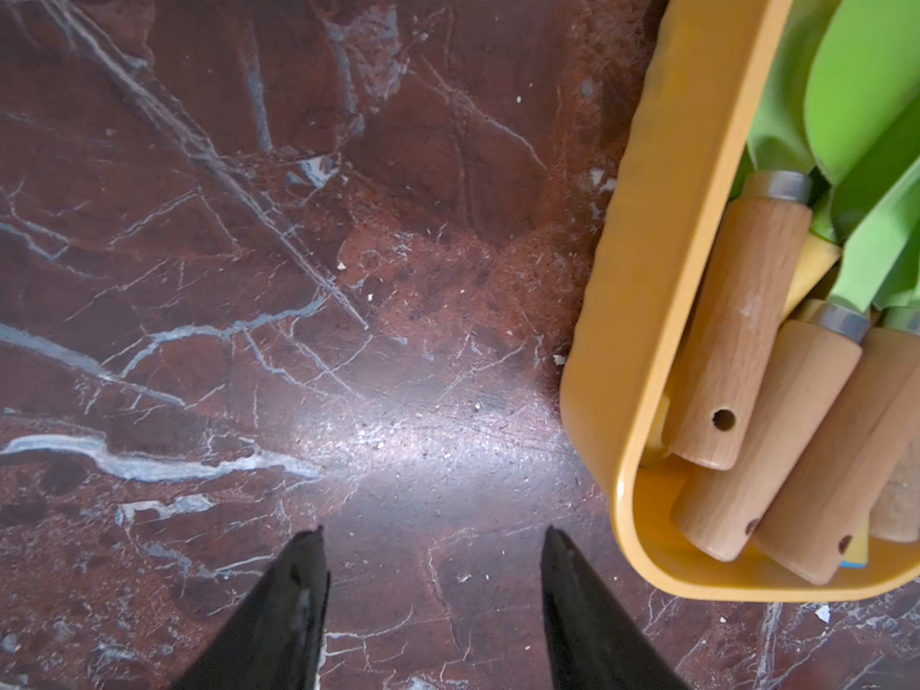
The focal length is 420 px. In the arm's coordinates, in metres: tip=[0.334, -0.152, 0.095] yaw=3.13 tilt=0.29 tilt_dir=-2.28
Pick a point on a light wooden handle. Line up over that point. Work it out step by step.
Light wooden handle: at (826, 497)
Going straight down, the gripper lands at: (393, 391)
Gap right in the image ≈ 0.131 m
Gap up in the image ≈ -0.013 m
Image right, in the arm's axes = (cos(yaw), sin(yaw)) = (cos(3.13), sin(3.13)) = (-1.000, 0.012)
Image up, in the arm's axes = (-sin(yaw), cos(yaw)) = (-0.012, -1.000)
Move = gap right × image right + gap up × image up = 0.131 × (-1.000, 0.012) + (-0.013) × (-0.012, -1.000) = (-0.131, 0.015) m
Target = tip + move = (0.334, -0.152) + (-0.131, 0.015) = (0.203, -0.137) m
Length of the move = √((-0.131)² + 0.015²) = 0.132 m
Lined up before the move (within 0.02 m)? 0.132 ≥ 0.02, so no
